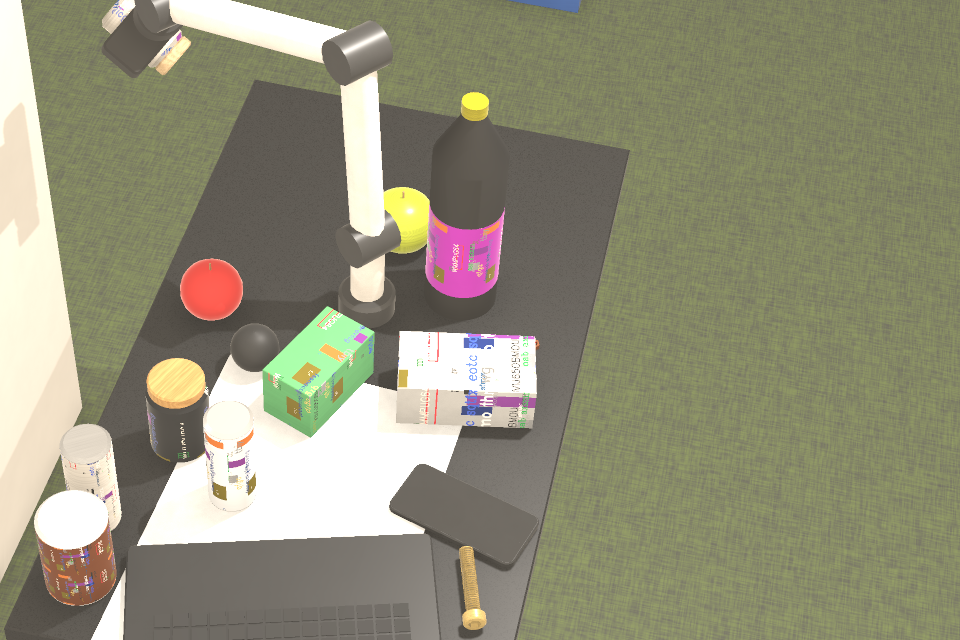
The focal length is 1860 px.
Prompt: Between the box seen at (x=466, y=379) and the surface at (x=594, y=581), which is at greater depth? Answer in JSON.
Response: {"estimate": "surface at (x=594, y=581)"}

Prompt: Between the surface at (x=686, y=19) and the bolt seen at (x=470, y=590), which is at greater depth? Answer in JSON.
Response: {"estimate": "surface at (x=686, y=19)"}

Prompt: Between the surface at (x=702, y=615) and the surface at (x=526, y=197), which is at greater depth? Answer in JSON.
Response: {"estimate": "surface at (x=702, y=615)"}

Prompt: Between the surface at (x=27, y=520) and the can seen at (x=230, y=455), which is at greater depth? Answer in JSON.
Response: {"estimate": "surface at (x=27, y=520)"}

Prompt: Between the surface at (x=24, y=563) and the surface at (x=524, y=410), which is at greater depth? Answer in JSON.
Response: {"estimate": "surface at (x=24, y=563)"}

